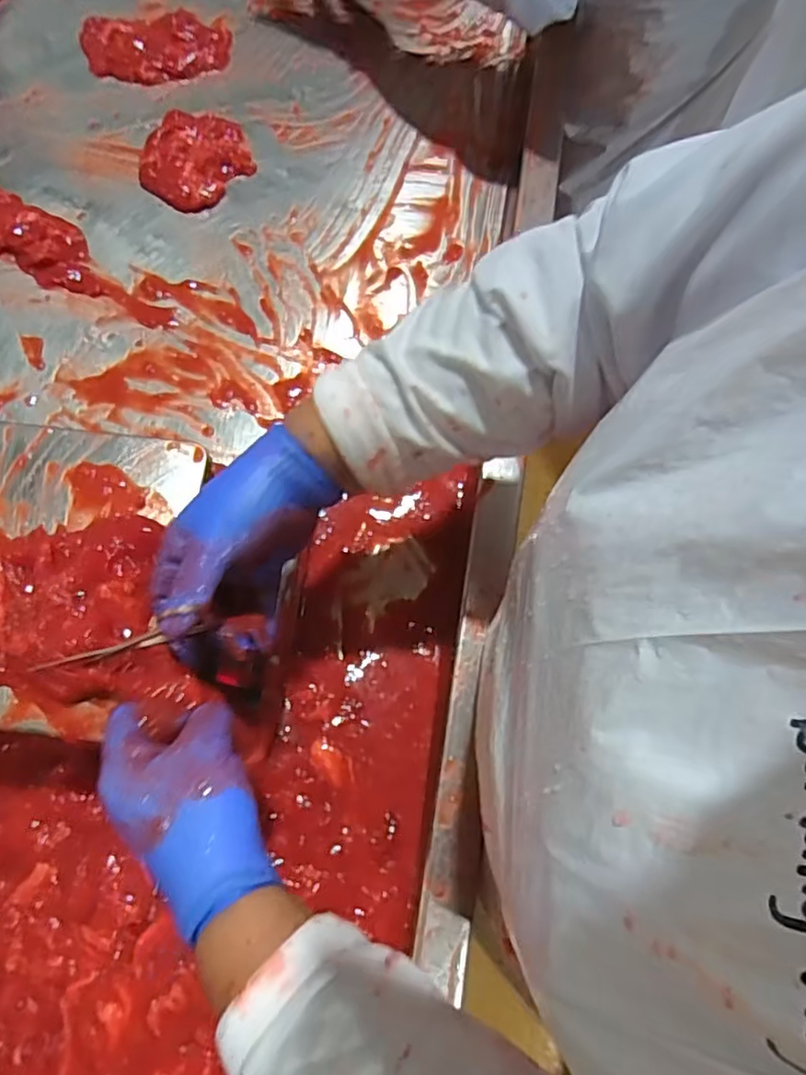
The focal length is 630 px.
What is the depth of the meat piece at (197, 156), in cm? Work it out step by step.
Edges: (138, 165), (256, 165)
Physical size ≈ 13.5 cm
Apparent size = 256 - 138 = 118 px
Depth = focal length × physical size / apparent size = 630 × 13.5 / 118 = 72.1 cm
